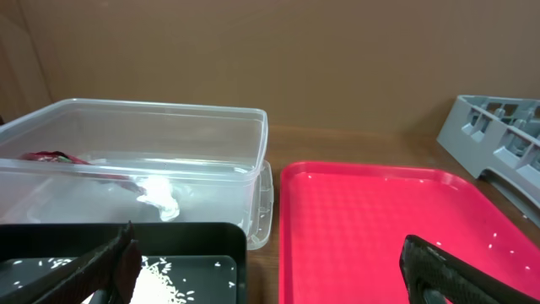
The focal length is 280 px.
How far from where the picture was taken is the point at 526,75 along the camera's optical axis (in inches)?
21.47

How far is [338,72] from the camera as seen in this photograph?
567mm

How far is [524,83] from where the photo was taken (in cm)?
55.2

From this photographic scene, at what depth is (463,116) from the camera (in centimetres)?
52.3

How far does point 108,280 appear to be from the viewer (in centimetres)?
7.9

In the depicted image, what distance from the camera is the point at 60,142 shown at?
1.328 feet

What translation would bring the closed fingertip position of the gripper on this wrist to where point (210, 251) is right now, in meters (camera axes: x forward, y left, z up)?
(0.200, 0.063, -0.073)

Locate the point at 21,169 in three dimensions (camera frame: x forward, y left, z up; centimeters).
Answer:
(25.6, 23.5, -1.5)

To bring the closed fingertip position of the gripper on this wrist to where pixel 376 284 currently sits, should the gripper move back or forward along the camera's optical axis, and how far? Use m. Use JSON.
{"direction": "forward", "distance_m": 0.183}

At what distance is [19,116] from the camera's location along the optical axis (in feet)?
1.803

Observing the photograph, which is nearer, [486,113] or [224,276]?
[224,276]

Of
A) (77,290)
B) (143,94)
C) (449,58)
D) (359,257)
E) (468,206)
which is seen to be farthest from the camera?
(143,94)

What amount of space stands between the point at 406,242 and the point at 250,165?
1.217 feet

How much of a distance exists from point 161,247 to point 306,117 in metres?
0.425

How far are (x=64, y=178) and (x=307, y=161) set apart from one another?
1.064 feet

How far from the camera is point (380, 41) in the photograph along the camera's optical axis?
535 millimetres

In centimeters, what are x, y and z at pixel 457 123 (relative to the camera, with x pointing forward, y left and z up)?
(53.8, -37.2, 5.8)

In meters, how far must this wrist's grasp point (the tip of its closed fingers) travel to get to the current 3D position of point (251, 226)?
0.245

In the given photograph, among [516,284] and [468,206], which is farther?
[468,206]

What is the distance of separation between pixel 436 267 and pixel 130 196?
1.024 feet

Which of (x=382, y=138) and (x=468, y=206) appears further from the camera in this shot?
(x=382, y=138)

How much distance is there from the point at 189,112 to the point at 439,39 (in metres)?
0.491

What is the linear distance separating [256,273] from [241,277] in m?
0.019

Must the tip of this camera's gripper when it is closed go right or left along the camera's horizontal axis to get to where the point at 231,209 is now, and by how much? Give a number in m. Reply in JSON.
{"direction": "left", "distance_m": 0.042}

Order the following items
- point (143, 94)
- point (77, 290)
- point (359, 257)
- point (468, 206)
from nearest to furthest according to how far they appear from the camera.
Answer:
point (77, 290), point (359, 257), point (468, 206), point (143, 94)

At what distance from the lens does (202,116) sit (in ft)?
1.376

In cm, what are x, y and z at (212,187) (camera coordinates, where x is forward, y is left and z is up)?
(26.8, 5.6, -3.3)
